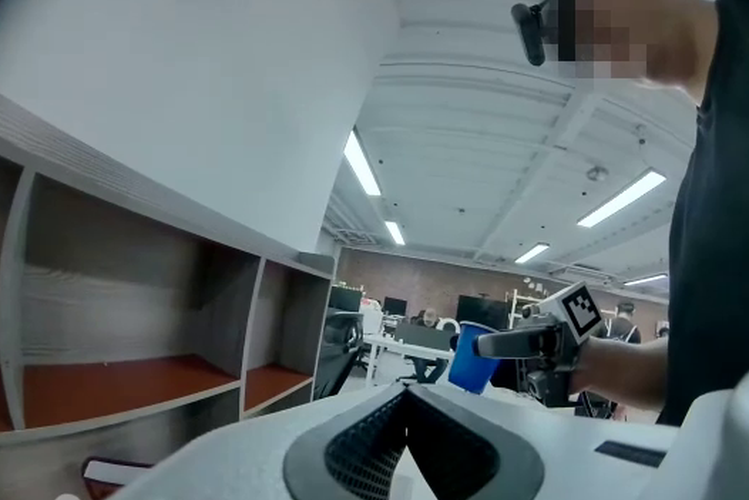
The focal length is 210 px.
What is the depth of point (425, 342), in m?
2.49
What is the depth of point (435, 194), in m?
3.07
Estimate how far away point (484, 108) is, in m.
1.50
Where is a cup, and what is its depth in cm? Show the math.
Location: (470, 358)
Edge pixels: (454, 353), (499, 363)
Size in pixels = sqrt((499 - 454)**2 + (363 - 353)**2) = 46 px
Physical size ~ 5.5 cm
Distance = focal length * physical size / size in pixels = 210 * 5.5 / 46 = 25.1 cm
